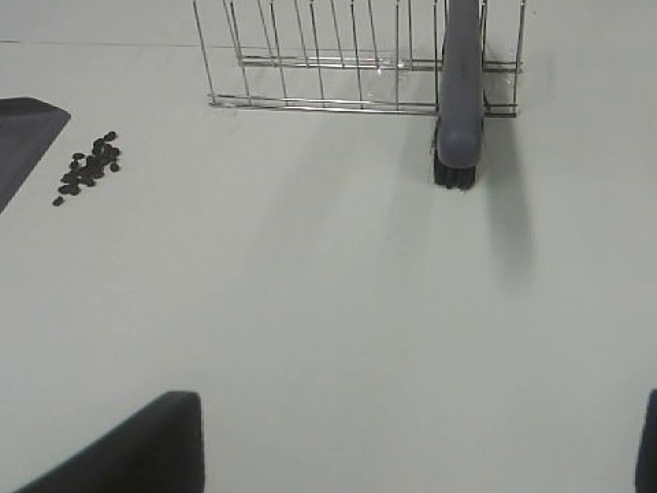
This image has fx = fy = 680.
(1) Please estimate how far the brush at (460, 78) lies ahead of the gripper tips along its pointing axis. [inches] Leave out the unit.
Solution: 16.3
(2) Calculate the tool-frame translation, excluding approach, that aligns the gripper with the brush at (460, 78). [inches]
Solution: right 1.5 and up 0.7
